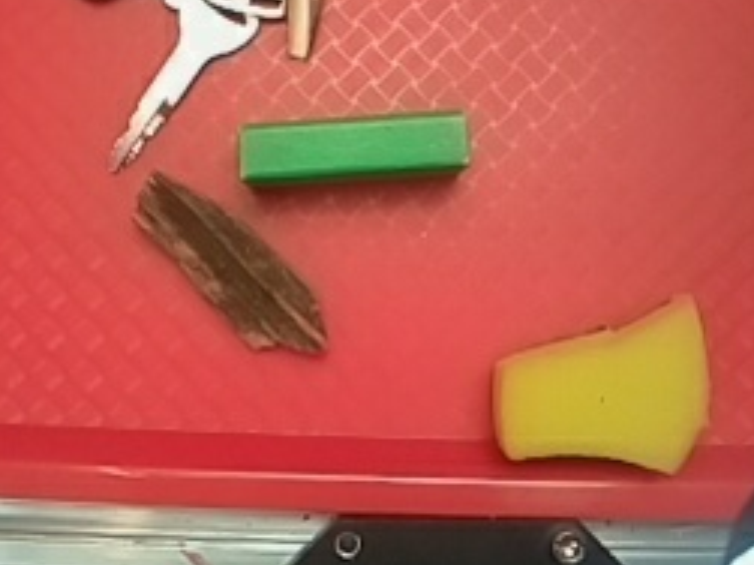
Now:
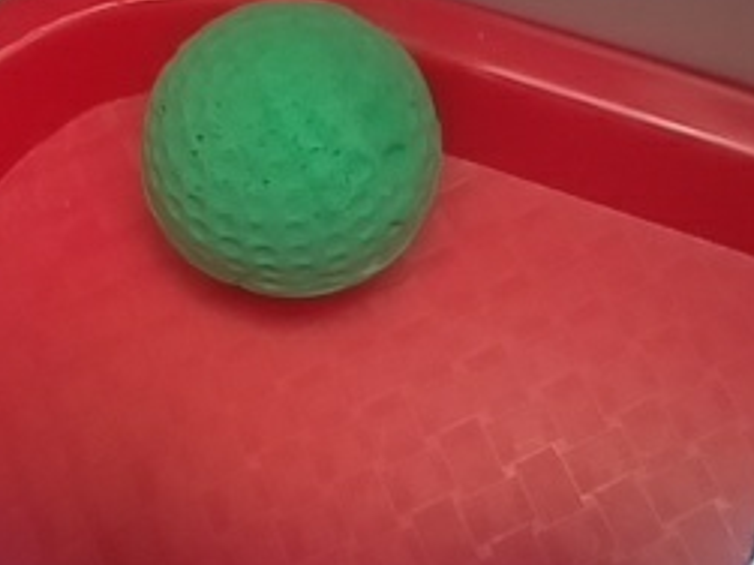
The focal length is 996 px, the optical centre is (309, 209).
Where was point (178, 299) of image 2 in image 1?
out of view
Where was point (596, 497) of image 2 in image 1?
out of view
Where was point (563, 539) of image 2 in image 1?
out of view
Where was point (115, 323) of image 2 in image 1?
out of view
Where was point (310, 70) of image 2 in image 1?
out of view
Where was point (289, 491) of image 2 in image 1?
out of view
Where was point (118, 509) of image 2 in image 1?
out of view
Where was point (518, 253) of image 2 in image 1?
out of view
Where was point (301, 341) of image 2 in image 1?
out of view
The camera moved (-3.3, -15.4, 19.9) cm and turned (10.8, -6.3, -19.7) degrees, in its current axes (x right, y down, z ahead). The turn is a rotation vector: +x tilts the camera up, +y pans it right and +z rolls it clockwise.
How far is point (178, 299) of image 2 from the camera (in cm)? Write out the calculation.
Match in image 1: out of view, so can't triangulate
Depth ≈ 15.6 cm
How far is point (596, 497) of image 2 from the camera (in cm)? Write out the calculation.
Match in image 1: out of view, so can't triangulate
Depth ≈ 14.3 cm
